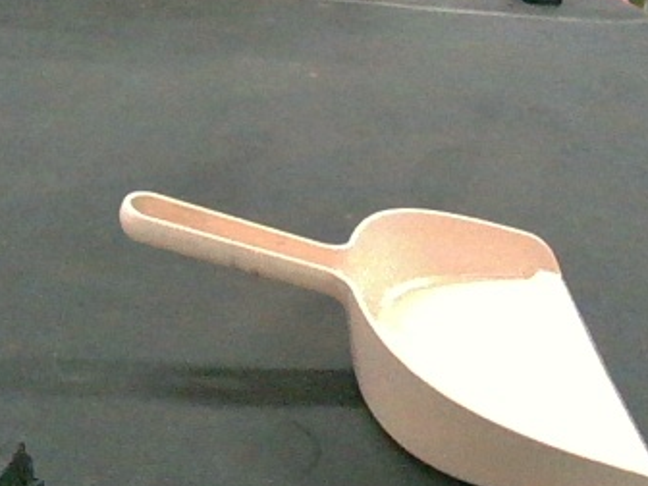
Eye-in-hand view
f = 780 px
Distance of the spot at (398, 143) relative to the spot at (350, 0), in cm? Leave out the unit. 79.6
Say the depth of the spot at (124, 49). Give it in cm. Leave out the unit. 112.6
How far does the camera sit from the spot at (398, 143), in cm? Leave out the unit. 82.3
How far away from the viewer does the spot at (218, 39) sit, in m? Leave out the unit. 1.202
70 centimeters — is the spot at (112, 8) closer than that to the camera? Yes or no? no
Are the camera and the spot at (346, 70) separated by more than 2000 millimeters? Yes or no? no
